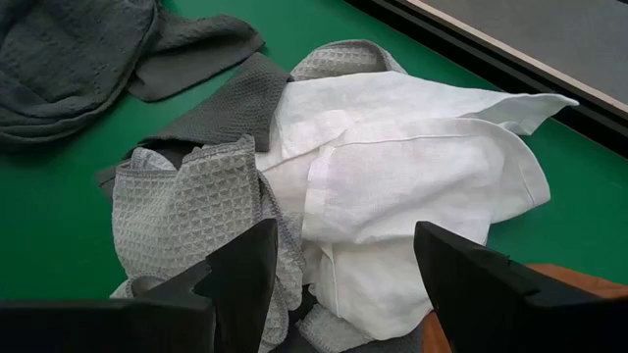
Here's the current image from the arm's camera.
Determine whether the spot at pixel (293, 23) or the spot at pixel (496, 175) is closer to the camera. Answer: spot at pixel (496, 175)
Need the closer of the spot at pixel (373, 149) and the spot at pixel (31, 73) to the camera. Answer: spot at pixel (373, 149)
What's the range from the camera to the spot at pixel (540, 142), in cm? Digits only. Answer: 25.7
